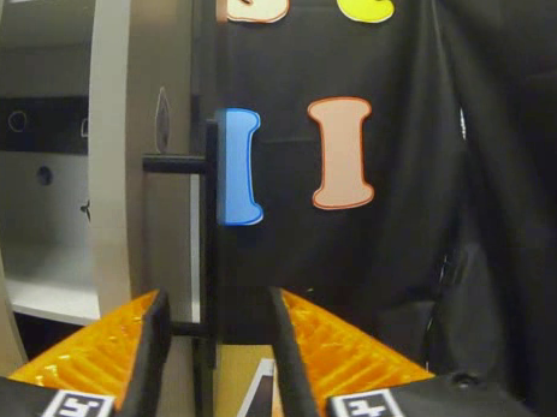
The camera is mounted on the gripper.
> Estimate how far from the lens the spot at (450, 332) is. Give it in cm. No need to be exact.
It's about 36 centimetres away.
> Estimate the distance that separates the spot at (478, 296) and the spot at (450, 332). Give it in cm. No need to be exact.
It comes to 5 centimetres.
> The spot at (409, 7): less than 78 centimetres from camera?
Yep.
